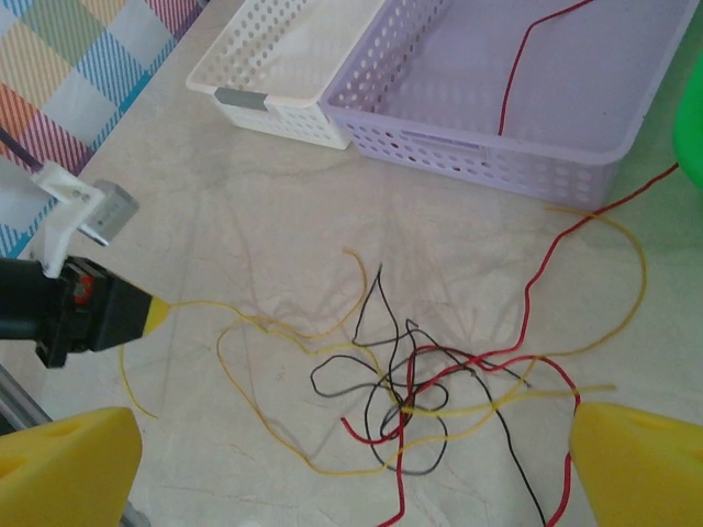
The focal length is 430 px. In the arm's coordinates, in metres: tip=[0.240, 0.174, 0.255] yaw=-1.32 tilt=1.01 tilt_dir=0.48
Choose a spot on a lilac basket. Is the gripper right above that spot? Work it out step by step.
Lilac basket: pixel (415, 93)
Going straight down, the gripper lands at: (477, 480)
Offset right in the picture ≈ -0.005 m
Offset up in the picture ≈ 0.375 m
Picture right, in the arm's axes = (cos(yaw), sin(yaw)) = (cos(-1.32), sin(-1.32)) = (0.248, -0.969)
Picture up, in the arm's axes = (-sin(yaw), cos(yaw)) = (0.969, 0.248)
Move = offset right × picture right + offset up × picture up = -0.005 × (0.248, -0.969) + 0.375 × (0.969, 0.248) = (0.362, 0.098) m
Goal = tip + move = (0.240, 0.174) + (0.362, 0.098) = (0.602, 0.272) m
Distance to move = √(0.362² + 0.098²) = 0.375 m
Lined up (within 0.02 m)? 0.375 ≥ 0.02, so no
